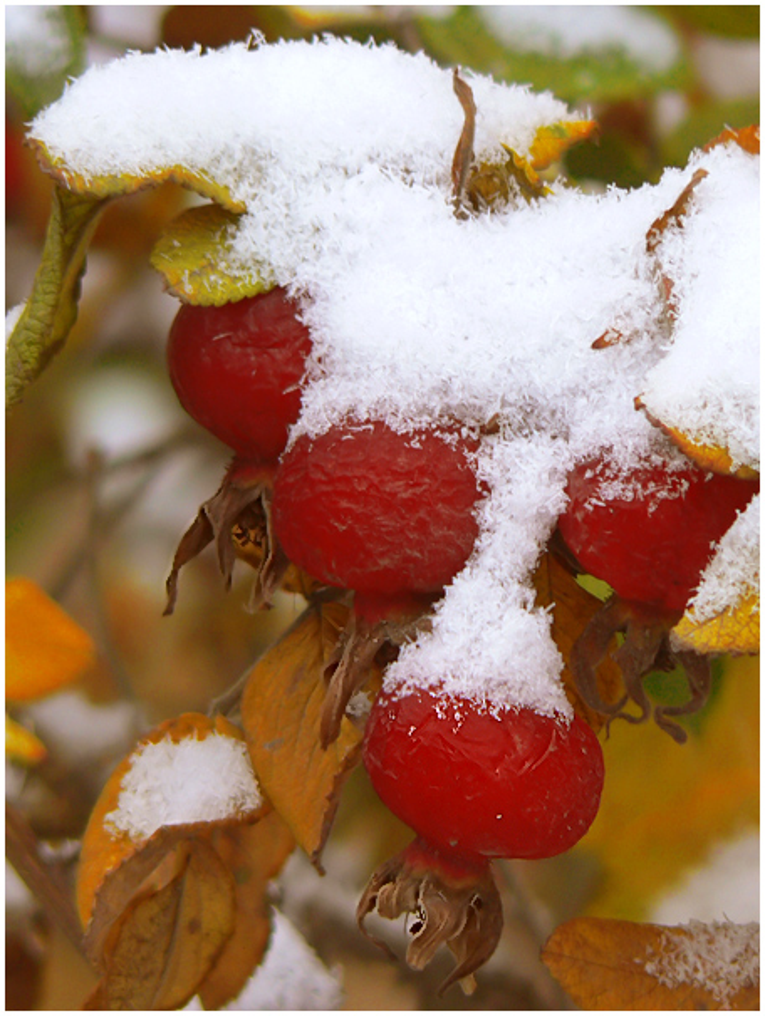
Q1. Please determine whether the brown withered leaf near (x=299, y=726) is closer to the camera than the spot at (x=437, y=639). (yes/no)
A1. no

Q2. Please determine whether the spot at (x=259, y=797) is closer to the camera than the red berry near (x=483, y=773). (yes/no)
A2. no

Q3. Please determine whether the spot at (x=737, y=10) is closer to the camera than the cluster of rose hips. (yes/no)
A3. no

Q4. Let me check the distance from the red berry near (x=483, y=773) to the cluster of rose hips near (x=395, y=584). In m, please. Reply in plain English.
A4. Straight-line distance, the red berry near (x=483, y=773) to the cluster of rose hips near (x=395, y=584): 0.020 m.

